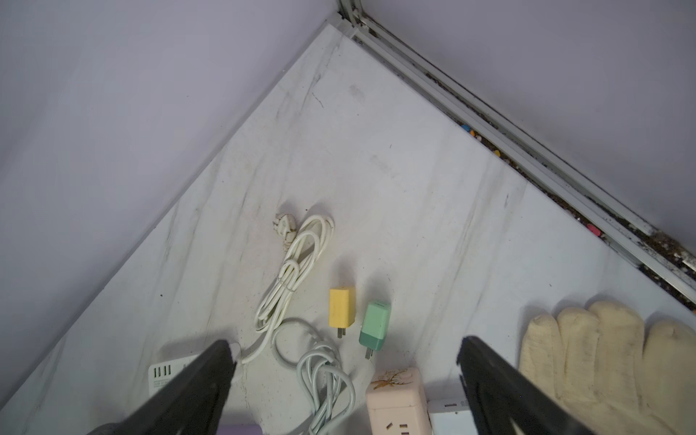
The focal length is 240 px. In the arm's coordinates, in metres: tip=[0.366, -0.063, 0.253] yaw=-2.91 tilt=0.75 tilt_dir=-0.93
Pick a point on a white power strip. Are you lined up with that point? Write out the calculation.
White power strip: at (448, 411)
Spot straight below the gripper: (408, 296)
Gap right in the image ≈ 0.038 m
Gap up in the image ≈ -0.106 m
Image right, in the arm's axes = (cos(yaw), sin(yaw)) = (cos(-2.91), sin(-2.91)) = (-0.973, -0.230)
Image up, in the arm's axes = (-sin(yaw), cos(yaw)) = (0.230, -0.973)
Move = gap right × image right + gap up × image up = 0.038 × (-0.973, -0.230) + (-0.106) × (0.230, -0.973) = (-0.061, 0.094) m
Target = tip + move = (0.366, -0.063) + (-0.061, 0.094) = (0.305, 0.031) m
Distance to move = √((-0.061)² + 0.094²) = 0.112 m
Lined up (within 0.02 m)? 0.112 ≥ 0.02, so no
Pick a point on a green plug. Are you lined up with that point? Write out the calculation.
Green plug: at (373, 332)
Spot straight below the gripper: (408, 296)
Gap right in the image ≈ -0.038 m
Gap up in the image ≈ -0.036 m
Image right, in the arm's axes = (cos(yaw), sin(yaw)) = (cos(-2.91), sin(-2.91)) = (-0.973, -0.230)
Image up, in the arm's axes = (-sin(yaw), cos(yaw)) = (0.230, -0.973)
Move = gap right × image right + gap up × image up = -0.038 × (-0.973, -0.230) + (-0.036) × (0.230, -0.973) = (0.029, 0.044) m
Target = tip + move = (0.366, -0.063) + (0.029, 0.044) = (0.395, -0.019) m
Distance to move = √(0.029² + 0.044²) = 0.053 m
Lined up (within 0.02 m)? 0.053 ≥ 0.02, so no
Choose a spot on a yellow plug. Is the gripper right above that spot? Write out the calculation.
Yellow plug: at (342, 295)
Spot straight below the gripper: (408, 296)
Gap right in the image ≈ -0.077 m
Gap up in the image ≈ 0.002 m
Image right, in the arm's axes = (cos(yaw), sin(yaw)) = (cos(-2.91), sin(-2.91)) = (-0.973, -0.230)
Image up, in the arm's axes = (-sin(yaw), cos(yaw)) = (0.230, -0.973)
Move = gap right × image right + gap up × image up = -0.077 × (-0.973, -0.230) + 0.002 × (0.230, -0.973) = (0.075, 0.016) m
Target = tip + move = (0.366, -0.063) + (0.075, 0.016) = (0.441, -0.047) m
Distance to move = √(0.075² + 0.016²) = 0.077 m
Lined up (within 0.02 m)? 0.077 ≥ 0.02, so no
